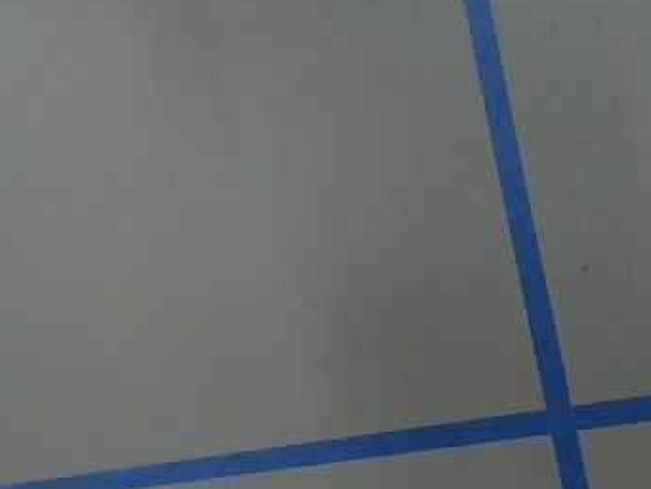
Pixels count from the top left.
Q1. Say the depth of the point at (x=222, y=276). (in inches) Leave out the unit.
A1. 15.5

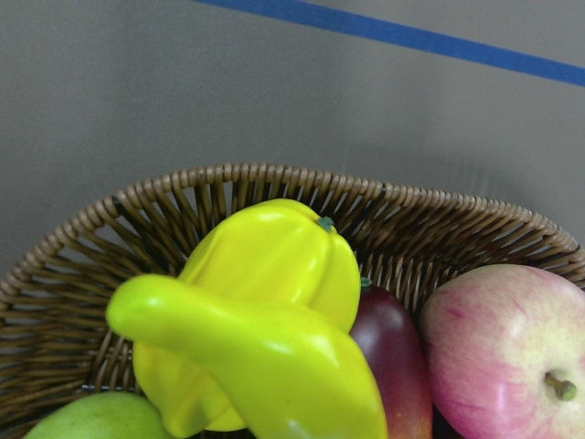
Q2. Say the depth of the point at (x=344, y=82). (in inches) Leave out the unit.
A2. 8.2

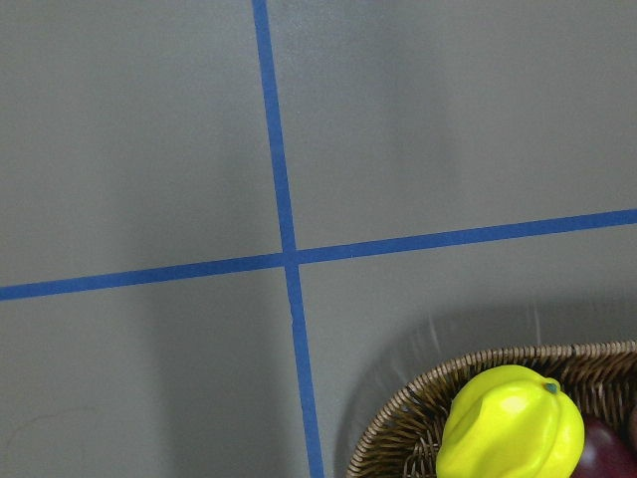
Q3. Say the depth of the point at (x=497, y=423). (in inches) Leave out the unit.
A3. 10.4

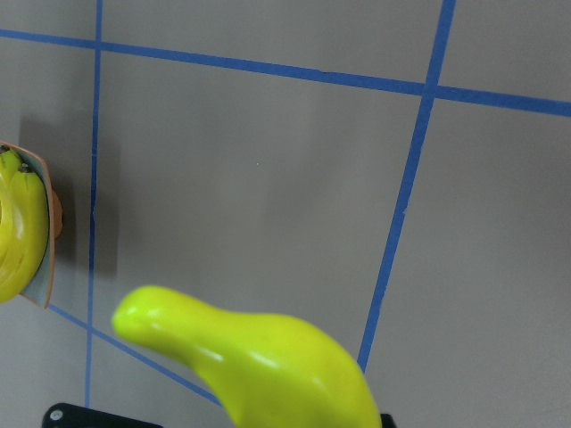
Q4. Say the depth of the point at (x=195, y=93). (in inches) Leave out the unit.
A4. 17.6

